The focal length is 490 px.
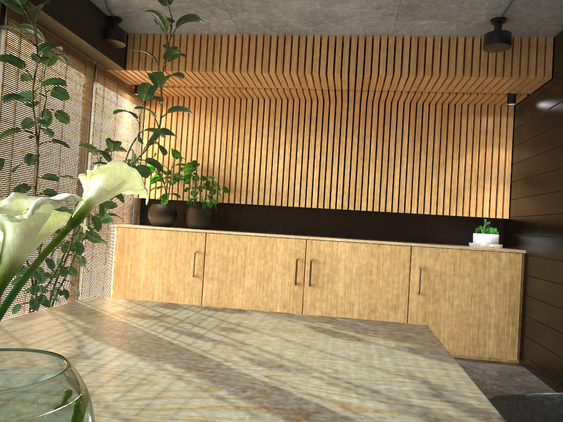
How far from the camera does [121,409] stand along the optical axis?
117 centimetres

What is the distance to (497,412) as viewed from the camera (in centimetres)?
130

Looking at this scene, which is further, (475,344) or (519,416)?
(475,344)

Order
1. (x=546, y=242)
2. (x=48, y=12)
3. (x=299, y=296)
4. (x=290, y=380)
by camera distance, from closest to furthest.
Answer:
(x=290, y=380) < (x=48, y=12) < (x=546, y=242) < (x=299, y=296)

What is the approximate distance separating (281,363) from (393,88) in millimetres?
4678

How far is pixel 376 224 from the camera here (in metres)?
6.50

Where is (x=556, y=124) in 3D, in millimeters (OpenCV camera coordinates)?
(2732, -860, 4841)

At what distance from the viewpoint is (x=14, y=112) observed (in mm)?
4193

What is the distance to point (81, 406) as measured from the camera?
2.22 feet

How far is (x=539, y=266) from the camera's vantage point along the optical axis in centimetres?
506

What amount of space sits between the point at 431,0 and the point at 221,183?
344cm

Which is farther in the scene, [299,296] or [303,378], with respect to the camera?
[299,296]

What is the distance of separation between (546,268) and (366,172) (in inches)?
94.1

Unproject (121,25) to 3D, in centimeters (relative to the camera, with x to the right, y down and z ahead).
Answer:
(-178, -206, 540)

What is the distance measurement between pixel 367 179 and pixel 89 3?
12.3ft

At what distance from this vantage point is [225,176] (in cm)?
680

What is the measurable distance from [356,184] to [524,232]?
2109 millimetres

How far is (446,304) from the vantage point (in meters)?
5.58

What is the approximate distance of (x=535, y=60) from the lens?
16.5 ft

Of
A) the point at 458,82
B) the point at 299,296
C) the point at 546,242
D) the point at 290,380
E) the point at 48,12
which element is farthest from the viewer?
the point at 299,296

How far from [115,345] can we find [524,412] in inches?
56.8

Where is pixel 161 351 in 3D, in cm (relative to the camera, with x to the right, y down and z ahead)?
(-41, 49, 168)

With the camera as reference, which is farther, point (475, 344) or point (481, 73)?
point (475, 344)
